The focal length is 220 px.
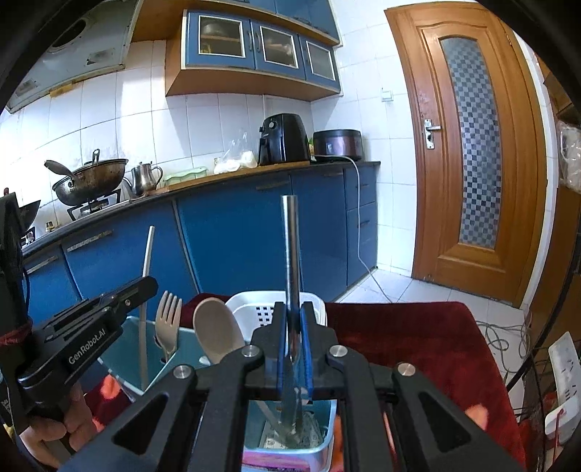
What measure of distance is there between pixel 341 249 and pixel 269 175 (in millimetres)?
619

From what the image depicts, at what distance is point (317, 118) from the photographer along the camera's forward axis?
149.0cm

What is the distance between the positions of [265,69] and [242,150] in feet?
1.52

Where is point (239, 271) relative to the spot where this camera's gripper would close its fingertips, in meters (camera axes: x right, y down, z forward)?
(-0.189, 0.031, 0.660)

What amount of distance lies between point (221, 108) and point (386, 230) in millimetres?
1318

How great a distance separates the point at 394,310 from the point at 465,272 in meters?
1.15

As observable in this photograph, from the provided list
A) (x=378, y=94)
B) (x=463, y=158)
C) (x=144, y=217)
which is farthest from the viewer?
(x=378, y=94)

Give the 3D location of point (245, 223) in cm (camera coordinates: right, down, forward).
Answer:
(-16.1, -10.2, 76.4)

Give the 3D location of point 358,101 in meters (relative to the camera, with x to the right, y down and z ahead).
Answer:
(0.455, -1.024, 1.216)

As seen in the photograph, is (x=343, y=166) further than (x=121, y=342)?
Yes

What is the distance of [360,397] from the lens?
0.05m

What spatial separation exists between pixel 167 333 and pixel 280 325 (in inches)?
4.37

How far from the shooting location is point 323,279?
1.16m

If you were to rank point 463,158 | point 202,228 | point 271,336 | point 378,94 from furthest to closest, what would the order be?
point 378,94 > point 463,158 > point 202,228 > point 271,336

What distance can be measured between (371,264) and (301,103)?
1314 mm

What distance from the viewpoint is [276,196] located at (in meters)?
0.83

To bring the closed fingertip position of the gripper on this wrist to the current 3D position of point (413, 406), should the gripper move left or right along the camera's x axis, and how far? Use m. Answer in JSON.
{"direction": "right", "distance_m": 0.036}

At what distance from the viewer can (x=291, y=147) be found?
1036 mm

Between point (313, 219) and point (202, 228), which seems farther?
point (313, 219)

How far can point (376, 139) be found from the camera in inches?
49.26

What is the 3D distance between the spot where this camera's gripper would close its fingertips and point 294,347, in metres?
0.02

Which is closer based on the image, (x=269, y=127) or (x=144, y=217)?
(x=144, y=217)

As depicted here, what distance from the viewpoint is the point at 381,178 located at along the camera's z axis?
4.392ft

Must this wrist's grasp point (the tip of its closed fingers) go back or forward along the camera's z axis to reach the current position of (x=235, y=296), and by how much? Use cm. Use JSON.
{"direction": "forward", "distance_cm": 15.8}

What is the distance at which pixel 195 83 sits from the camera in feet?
2.57

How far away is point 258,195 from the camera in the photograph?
77.7 cm

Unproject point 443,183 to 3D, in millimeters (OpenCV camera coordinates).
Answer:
(873, -394, 1017)
